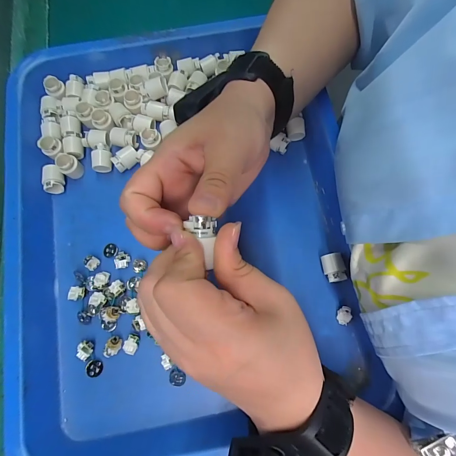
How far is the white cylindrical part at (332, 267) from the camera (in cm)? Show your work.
Opposite edges: (330, 253), (338, 282)
True size ≈ 3.0 cm
Size in pixels = √((338 − 330)² + (282 − 253)²) = 30 px
Focal length ≈ 290 px
Distance = focal length × true size ÷ size in pixels = 290 × 3.0 ÷ 30 = 29.0 cm
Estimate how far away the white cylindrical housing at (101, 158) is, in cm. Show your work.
Opposite edges: (101, 143), (101, 173)
True size ≈ 3.2 cm
Size in pixels = 173 − 143 = 30 px
Distance = focal length × true size ÷ size in pixels = 290 × 3.2 ÷ 30 = 30.9 cm
